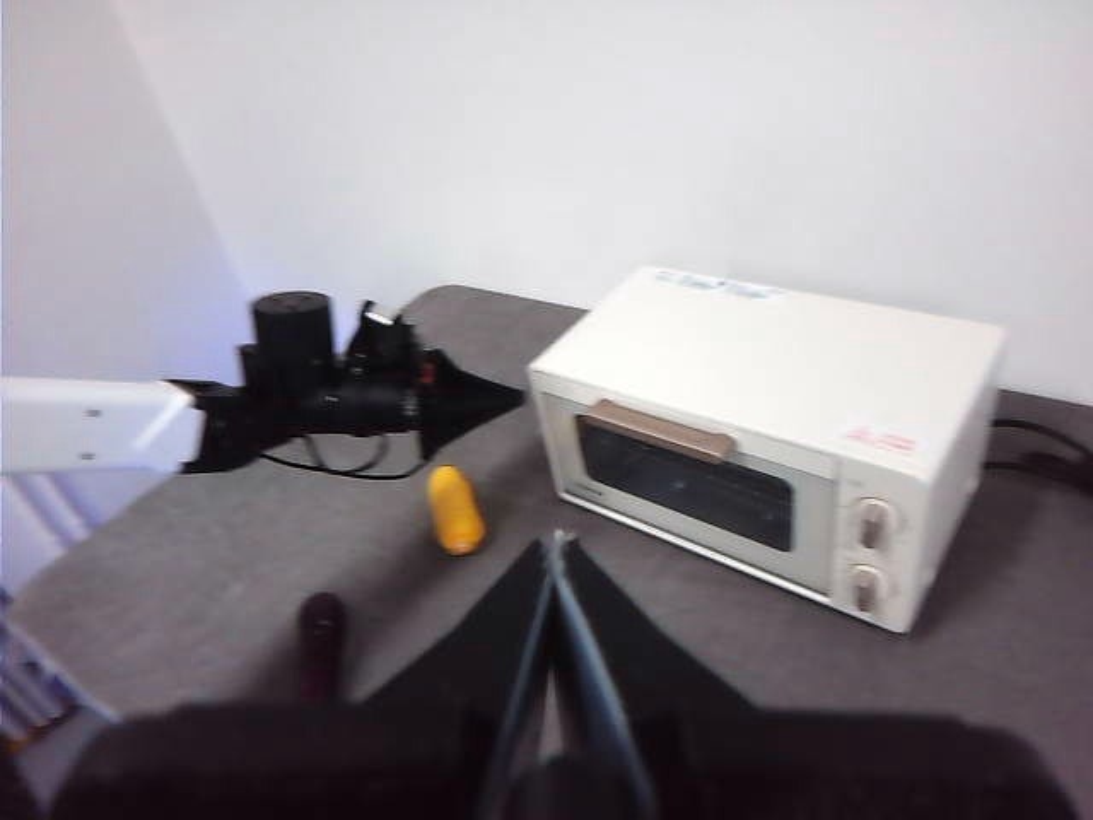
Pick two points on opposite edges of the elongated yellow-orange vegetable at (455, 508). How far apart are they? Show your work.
Real size: about 4.7 cm
Endpoints: (433, 516), (475, 502)
Size in pixels = sqrt((475 - 433)^2 + (516 - 502)^2) = 44 px
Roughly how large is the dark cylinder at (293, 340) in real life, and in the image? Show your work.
Real size: about 8.6 cm
Endpoints: (288, 293), (301, 397)
Size in pixels = sqrt((301 - 288)^2 + (397 - 293)^2) = 105 px
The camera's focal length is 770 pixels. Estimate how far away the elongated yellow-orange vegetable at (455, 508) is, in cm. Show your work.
Depth = focal length * real size / size in pixels = 770 * 4.7 / 44 = 82.2 cm
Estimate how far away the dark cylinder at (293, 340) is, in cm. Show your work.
Depth = focal length * real size / size in pixels = 770 * 8.6 / 105 = 63.1 cm
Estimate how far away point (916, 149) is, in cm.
79.2
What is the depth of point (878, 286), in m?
0.91
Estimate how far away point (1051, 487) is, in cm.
76.8
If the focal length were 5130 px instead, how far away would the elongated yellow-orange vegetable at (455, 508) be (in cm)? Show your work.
Depth = focal length * real size / size in pixels = 5130 * 4.7 / 44 = 548.0 cm
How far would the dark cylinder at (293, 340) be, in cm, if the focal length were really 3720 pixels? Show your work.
Depth = focal length * real size / size in pixels = 3720 * 8.6 / 105 = 304.7 cm
